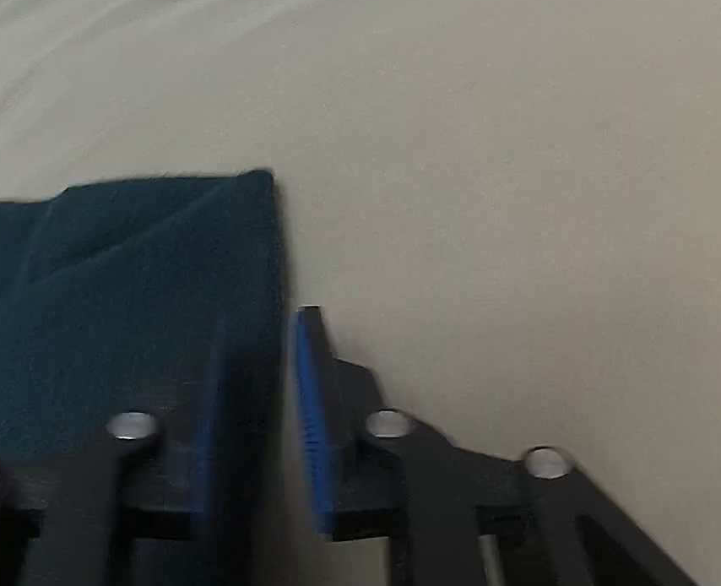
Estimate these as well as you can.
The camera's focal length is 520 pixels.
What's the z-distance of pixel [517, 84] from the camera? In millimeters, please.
~168 mm
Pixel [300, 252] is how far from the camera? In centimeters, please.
~15.8 cm
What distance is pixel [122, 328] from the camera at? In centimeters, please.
~14.5 cm
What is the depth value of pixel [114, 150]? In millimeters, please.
~190 mm
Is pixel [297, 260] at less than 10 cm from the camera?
no
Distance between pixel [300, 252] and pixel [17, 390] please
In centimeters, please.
~10.6 cm
